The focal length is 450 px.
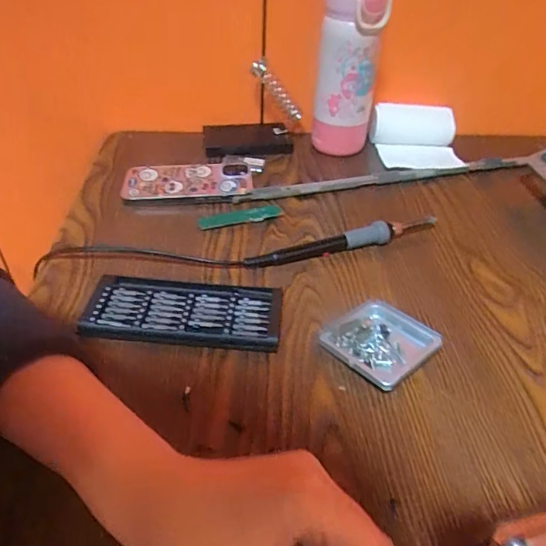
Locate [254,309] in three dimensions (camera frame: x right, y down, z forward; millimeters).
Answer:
(-15, 29, 362)

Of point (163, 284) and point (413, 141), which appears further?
point (413, 141)

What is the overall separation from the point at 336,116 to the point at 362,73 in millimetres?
56

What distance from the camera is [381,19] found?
43.4cm

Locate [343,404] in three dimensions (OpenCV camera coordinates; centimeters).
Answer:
(4.9, 9.0, 31.4)

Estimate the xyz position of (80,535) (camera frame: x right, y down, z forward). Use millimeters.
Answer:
(-104, 142, 245)

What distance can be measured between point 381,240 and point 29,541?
349mm

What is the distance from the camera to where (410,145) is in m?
0.570

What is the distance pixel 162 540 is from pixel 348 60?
17.48 inches

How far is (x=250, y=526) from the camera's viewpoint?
17.1 centimetres

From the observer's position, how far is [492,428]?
0.308 metres

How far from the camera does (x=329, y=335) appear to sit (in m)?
0.348

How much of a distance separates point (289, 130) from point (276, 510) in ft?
1.597

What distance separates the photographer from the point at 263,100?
555 millimetres

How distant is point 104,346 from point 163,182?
223mm

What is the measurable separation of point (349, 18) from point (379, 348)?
308 mm

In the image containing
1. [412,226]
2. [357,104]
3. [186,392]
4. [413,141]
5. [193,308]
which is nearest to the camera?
[186,392]

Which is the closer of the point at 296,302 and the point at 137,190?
the point at 296,302

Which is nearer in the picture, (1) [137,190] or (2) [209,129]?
(1) [137,190]

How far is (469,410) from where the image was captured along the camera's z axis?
317 mm

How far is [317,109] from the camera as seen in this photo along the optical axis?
1.699 ft

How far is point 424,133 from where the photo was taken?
0.564 metres

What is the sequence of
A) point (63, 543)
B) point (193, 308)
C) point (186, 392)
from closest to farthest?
point (63, 543) → point (186, 392) → point (193, 308)
